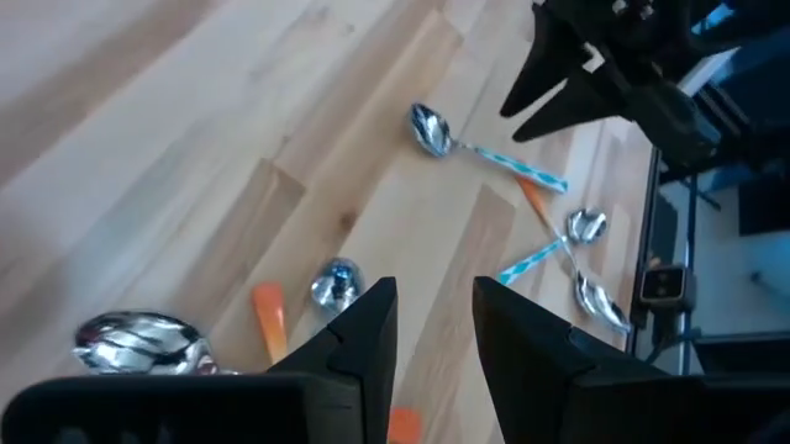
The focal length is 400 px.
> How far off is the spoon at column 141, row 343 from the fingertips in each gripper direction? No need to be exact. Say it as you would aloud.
Fourteen centimetres left / seven centimetres down / eight centimetres forward.
